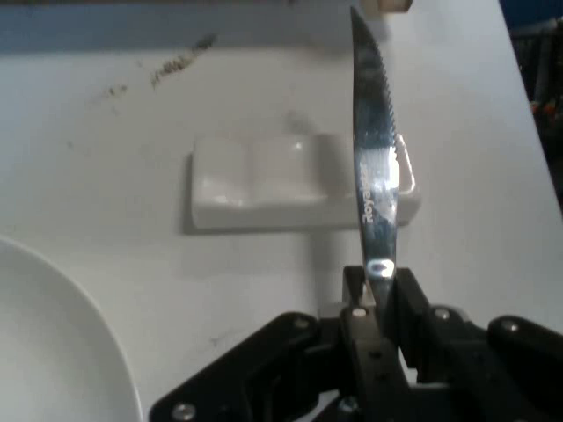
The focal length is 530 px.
Depth comparison between the plate at (62, 343) and the spot at (310, 32): which is farther?
[A] the plate at (62, 343)
[B] the spot at (310, 32)
Answer: B
What is the Euclidean distance between the blade at (373, 149) and the plate at (62, 343)?
[A] 5 cm
[B] 8 cm
[C] 14 cm
Answer: C
Please verify whether the lens is less than 10 cm from the blade at (373, 149).
[A] Yes
[B] No
Answer: B
How far does the spot at (380, 14) sit from the spot at (310, 32)?
[A] 4 cm
[B] 6 cm
Answer: A
